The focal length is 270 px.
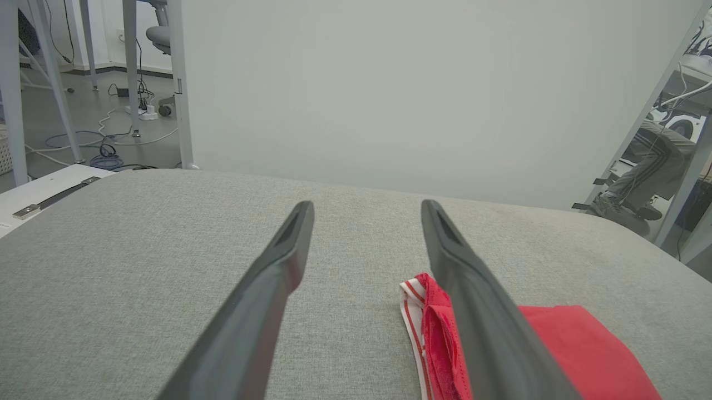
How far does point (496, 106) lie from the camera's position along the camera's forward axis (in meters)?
0.681

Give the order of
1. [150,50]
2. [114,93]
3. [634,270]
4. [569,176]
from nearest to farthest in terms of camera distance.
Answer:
[634,270] < [569,176] < [114,93] < [150,50]

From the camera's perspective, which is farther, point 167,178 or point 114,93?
point 114,93

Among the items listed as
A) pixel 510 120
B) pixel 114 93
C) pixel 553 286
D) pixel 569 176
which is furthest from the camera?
pixel 114 93

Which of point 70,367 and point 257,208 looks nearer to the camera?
point 70,367

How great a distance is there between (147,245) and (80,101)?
2.284m

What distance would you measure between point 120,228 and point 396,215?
1.158 feet

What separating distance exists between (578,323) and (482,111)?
1.795 ft

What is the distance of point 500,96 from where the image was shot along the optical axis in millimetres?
667

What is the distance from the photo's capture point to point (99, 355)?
7.44 inches

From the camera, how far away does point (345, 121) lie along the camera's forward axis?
2.231 ft

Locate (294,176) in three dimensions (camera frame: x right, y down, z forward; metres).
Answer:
(-0.167, -0.037, 0.749)

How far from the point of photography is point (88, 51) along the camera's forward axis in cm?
218.0

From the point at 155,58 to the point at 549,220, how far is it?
337.1 centimetres

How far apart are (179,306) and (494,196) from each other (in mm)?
823

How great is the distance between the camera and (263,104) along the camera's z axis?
649mm

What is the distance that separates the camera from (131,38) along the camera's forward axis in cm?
113.2

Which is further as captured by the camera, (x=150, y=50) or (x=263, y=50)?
(x=150, y=50)

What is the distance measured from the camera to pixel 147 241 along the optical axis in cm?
29.0

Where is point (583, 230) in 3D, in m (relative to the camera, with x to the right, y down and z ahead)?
(0.446, 0.079, 0.516)

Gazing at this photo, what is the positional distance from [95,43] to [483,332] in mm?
3612

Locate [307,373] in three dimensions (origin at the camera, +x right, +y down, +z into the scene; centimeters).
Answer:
(-3.7, 14.2, 20.6)

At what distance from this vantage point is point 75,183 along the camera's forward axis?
67.2 cm
